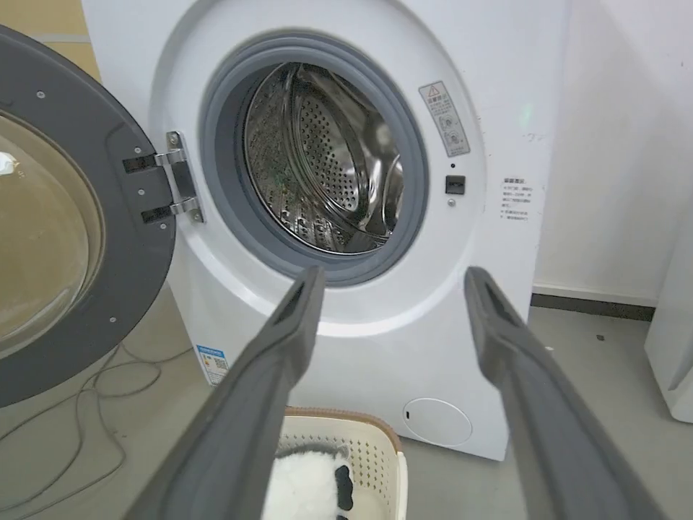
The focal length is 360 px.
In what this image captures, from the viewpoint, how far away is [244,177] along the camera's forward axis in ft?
1.945

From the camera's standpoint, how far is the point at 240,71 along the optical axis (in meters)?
0.448

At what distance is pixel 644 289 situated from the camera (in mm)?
772

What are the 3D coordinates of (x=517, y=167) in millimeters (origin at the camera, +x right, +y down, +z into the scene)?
(175, -95, 344)

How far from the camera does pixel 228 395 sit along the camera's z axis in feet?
0.237

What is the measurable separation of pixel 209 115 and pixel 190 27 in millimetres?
104

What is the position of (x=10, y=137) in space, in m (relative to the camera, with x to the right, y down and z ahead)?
(-0.365, -0.133, 0.409)

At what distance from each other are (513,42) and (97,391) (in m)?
1.048

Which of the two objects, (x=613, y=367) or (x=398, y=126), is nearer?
(x=398, y=126)

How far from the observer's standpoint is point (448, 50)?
1.079ft

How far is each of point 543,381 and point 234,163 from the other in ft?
1.858

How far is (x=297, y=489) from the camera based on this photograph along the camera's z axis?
0.461 meters

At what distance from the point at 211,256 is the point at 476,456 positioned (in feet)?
1.845

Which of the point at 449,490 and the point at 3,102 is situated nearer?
the point at 3,102

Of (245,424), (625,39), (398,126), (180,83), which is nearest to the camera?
(245,424)

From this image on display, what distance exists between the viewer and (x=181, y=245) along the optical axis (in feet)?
2.015

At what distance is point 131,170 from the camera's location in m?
0.507

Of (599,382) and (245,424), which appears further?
(599,382)

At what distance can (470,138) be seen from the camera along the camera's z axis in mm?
369

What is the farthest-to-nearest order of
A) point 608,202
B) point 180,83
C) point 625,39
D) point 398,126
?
point 608,202, point 625,39, point 180,83, point 398,126

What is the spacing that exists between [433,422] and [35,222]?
59.8 centimetres

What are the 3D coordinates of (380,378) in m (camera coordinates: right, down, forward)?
(0.056, 0.188, 0.564)

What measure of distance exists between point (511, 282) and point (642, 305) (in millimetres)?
669
